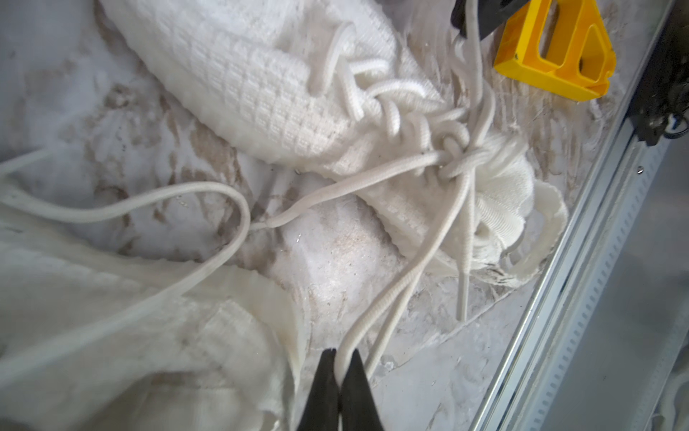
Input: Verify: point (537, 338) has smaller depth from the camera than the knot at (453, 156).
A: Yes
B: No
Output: B
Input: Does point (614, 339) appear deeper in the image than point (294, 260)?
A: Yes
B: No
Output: A
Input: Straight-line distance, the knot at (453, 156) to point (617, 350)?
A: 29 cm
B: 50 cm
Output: B
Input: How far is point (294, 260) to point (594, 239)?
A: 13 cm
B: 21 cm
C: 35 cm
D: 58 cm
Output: C
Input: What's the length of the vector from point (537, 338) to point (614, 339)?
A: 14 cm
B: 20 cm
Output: B
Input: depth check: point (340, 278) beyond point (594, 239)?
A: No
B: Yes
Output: A
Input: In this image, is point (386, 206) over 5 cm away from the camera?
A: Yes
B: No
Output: A
